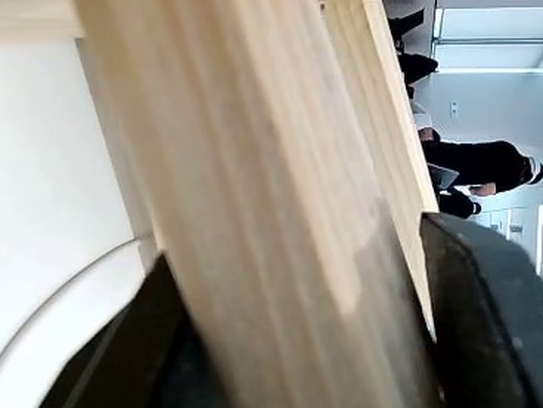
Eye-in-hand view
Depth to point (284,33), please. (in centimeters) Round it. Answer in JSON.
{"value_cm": 7}
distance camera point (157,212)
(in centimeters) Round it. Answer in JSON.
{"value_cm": 7}
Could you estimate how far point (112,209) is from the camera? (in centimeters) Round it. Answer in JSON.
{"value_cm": 26}
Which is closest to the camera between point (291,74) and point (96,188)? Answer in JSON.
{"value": "point (291,74)"}
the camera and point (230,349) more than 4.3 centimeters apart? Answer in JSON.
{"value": true}
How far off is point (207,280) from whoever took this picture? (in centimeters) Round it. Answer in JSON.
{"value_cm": 6}
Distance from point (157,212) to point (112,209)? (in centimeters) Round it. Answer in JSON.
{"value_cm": 20}
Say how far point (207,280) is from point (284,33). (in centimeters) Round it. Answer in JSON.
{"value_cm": 4}
